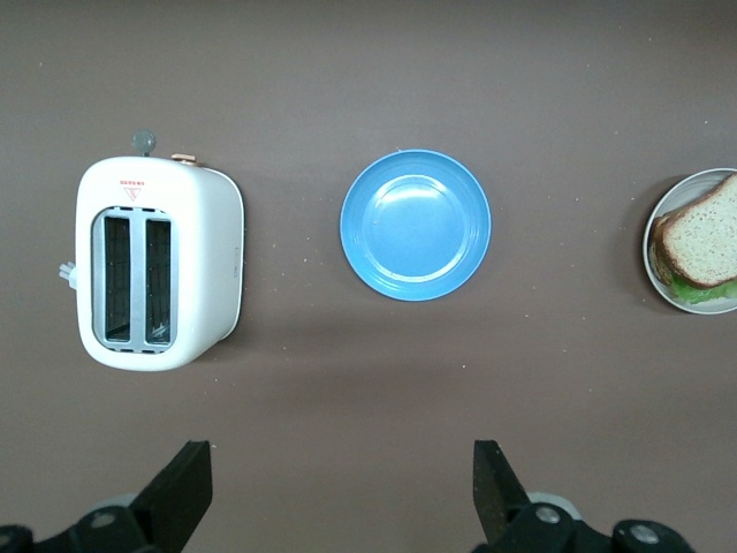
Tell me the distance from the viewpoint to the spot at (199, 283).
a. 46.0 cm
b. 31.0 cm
a
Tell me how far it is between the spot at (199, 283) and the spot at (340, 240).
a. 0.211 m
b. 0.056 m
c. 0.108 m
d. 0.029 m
a
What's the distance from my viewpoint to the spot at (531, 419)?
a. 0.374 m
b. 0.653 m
b
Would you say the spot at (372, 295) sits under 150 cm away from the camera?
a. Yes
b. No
a
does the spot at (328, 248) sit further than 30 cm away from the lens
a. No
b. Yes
b
